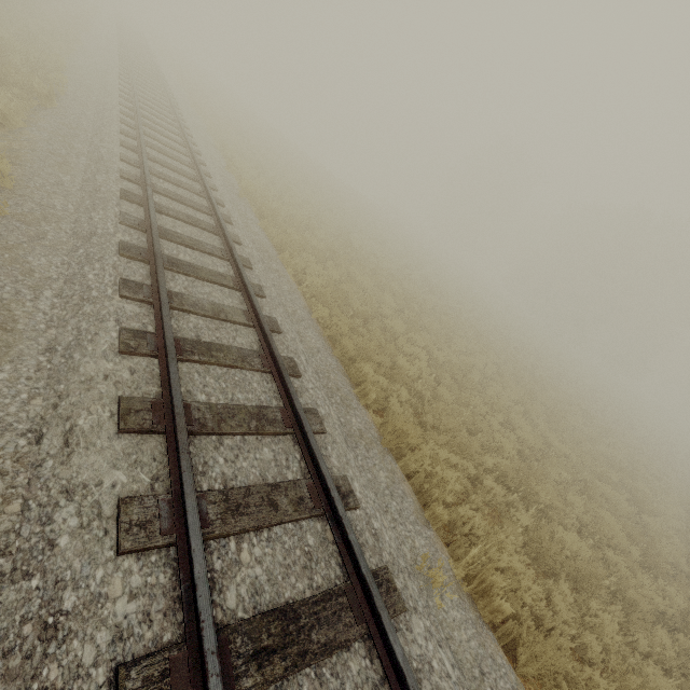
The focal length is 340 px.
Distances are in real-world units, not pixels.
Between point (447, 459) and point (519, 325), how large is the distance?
3209 centimetres

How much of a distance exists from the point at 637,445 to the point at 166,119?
90.2 feet

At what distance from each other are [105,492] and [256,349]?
9.52ft

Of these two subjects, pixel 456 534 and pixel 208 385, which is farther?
pixel 456 534

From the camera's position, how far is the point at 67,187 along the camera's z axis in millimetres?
6113

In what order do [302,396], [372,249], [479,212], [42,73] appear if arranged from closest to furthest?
[302,396] < [42,73] < [372,249] < [479,212]

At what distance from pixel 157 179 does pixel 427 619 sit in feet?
32.7

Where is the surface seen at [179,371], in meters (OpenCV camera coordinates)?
(-2.00, 0.32, 4.18)

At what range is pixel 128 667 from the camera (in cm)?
211

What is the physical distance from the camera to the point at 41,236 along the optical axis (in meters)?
4.80

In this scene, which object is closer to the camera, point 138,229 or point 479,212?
point 138,229

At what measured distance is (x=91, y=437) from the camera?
3.05m

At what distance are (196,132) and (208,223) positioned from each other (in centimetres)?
1065

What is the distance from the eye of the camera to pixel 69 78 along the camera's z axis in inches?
442

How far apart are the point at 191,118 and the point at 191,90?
39.7 ft

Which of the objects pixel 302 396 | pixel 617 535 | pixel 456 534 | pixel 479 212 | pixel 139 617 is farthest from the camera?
pixel 479 212

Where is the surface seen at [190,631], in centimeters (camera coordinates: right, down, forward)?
(-107, 197, 238)

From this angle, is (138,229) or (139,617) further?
(138,229)

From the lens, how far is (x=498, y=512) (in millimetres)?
7180

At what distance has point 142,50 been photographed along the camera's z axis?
24953mm
